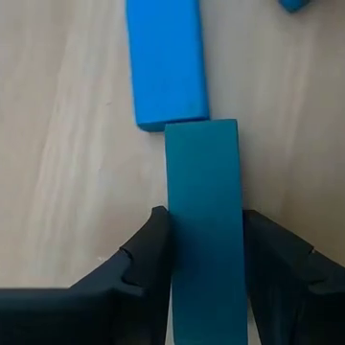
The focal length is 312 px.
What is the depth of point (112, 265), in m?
0.07
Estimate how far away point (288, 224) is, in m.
0.11
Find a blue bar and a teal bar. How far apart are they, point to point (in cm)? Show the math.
Blue bar: at (166, 59), depth: about 10.1 cm
Teal bar: at (204, 211), depth: about 9.6 cm
Difference across the image: about 5.0 cm
Depth difference = 10.1 - 9.6 = 0.5 cm
Distance = sqrt(difference across the image^2 + depth difference^2) = sqrt(5.0^2 + 0.5^2) = 5.0 cm
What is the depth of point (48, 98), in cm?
12.0
